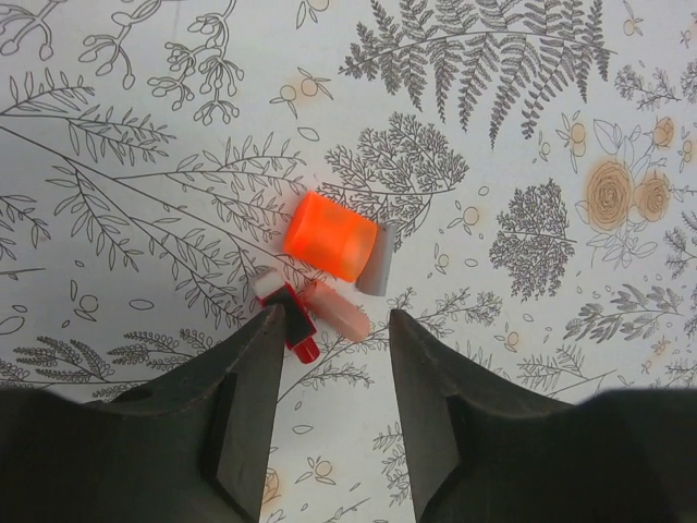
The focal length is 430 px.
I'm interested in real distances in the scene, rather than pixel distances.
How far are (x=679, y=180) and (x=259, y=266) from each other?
0.27 metres

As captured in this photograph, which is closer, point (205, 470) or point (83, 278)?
point (205, 470)

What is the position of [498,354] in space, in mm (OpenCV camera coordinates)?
(83, 47, 222)

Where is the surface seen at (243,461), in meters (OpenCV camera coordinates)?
(-0.021, 0.042, 0.091)

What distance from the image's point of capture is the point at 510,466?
0.05 m

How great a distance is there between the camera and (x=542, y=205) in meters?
0.22

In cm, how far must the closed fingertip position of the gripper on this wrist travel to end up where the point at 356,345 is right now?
4.4

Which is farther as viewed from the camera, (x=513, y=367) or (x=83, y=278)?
(x=513, y=367)

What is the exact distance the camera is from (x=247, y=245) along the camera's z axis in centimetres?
16.4

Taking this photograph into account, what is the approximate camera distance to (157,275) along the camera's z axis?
0.501ft

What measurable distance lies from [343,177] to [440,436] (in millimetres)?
122

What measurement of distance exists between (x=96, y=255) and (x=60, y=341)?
32 millimetres

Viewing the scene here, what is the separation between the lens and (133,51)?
5.54 inches

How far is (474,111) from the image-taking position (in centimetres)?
19.7

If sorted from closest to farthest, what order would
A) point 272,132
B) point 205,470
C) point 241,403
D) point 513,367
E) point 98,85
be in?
point 205,470
point 241,403
point 98,85
point 272,132
point 513,367

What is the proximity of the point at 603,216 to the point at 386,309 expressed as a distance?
0.15 metres

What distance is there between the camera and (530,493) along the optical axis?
0.05 meters

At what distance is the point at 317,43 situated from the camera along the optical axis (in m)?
0.16

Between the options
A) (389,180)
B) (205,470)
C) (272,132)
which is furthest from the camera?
(389,180)

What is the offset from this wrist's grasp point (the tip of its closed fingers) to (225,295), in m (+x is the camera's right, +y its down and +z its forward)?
(-0.042, -0.006, 0.014)

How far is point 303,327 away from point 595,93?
0.653 ft

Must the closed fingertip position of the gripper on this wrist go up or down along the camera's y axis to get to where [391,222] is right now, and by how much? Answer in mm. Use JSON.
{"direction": "up", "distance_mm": 37}

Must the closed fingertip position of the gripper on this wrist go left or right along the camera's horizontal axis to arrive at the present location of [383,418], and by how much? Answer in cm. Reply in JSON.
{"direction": "right", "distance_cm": 2.2}

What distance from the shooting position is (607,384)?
261 mm

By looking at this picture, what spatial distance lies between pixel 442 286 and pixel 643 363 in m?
0.17

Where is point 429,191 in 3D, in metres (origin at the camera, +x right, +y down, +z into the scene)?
(0.040, -0.033, 0.193)
